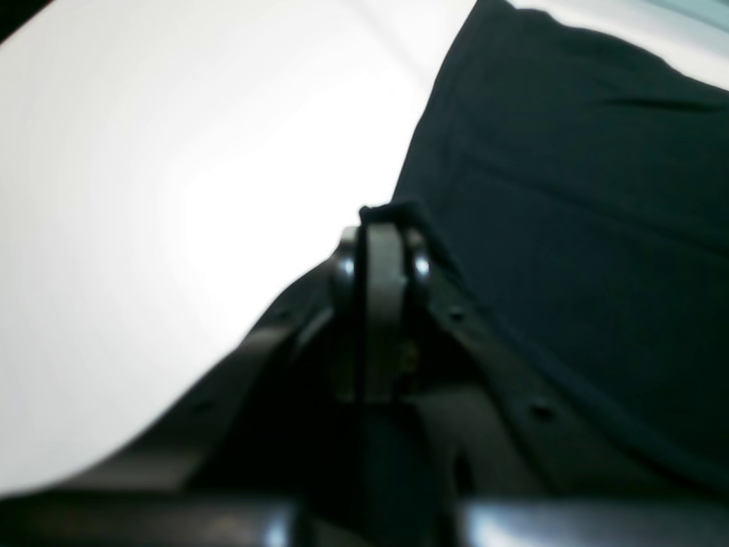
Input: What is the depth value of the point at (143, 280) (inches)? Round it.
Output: Around 9 in.
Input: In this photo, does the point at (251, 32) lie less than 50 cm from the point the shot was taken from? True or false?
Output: true
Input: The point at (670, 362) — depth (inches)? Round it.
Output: The depth is 9 in.
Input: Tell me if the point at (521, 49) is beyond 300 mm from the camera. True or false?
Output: true
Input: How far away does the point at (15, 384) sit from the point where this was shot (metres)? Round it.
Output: Maybe 0.19 m.
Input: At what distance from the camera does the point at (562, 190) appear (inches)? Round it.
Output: It's roughly 11 in from the lens.
